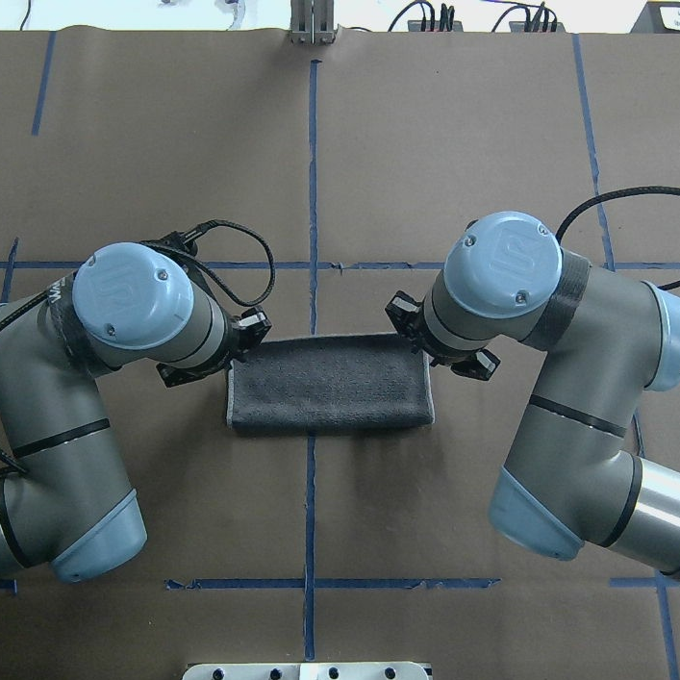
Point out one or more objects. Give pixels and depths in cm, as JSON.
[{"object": "aluminium frame post", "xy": [312, 22], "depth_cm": 99.2}]
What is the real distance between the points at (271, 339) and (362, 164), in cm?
29.2
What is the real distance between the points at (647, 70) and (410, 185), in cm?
42.4
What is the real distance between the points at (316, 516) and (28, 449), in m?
0.372
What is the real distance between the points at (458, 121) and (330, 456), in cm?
52.6
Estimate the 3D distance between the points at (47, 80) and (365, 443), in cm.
71.2
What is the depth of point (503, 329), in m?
0.523
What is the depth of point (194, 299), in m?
0.531
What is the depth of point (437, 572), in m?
0.761
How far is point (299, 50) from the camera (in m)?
1.021
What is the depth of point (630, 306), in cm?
49.1
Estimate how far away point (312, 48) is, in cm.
102.1
